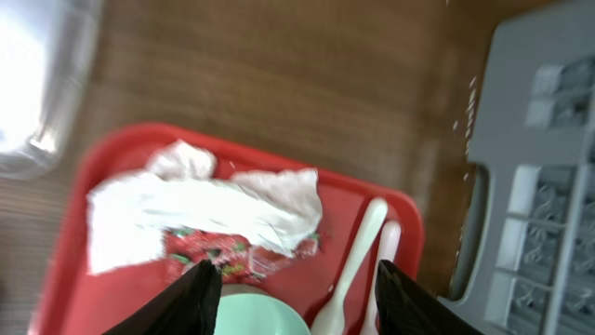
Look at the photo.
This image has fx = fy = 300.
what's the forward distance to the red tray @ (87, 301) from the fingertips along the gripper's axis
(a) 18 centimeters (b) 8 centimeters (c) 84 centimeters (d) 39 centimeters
(b)
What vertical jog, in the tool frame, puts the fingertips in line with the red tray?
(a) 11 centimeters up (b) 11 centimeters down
(b)
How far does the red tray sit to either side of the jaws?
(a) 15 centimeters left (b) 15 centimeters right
(a)
